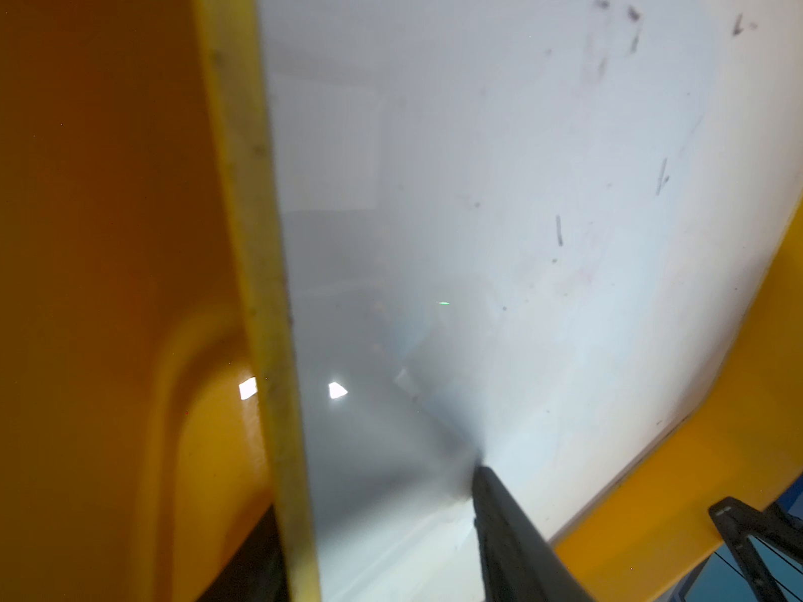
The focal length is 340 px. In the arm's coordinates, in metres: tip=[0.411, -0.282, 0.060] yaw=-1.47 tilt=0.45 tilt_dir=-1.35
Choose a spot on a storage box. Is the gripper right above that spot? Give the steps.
Storage box: pixel (784, 339)
Spot straight below the gripper: (395, 486)
Gap right in the image ≈ 0.267 m
Gap up in the image ≈ -0.025 m (as if seen from straight overhead; perspective puts the point's pixel above the landing spot)
Image right, in the arm's axes = (cos(yaw), sin(yaw)) = (cos(-1.47), sin(-1.47)) = (0.101, -0.995)
Image up, in the arm's axes = (-sin(yaw), cos(yaw)) = (0.995, 0.101)
Move = gap right × image right + gap up × image up = 0.267 × (0.101, -0.995) + (-0.025) × (0.995, 0.101) = (0.002, -0.268) m
Goal = tip + move = (0.411, -0.282) + (0.002, -0.268) = (0.413, -0.550) m
Distance to move = √(0.002² + (-0.268)²) = 0.268 m
Lined up (within 0.02 m)? 0.268 ≥ 0.02, so no
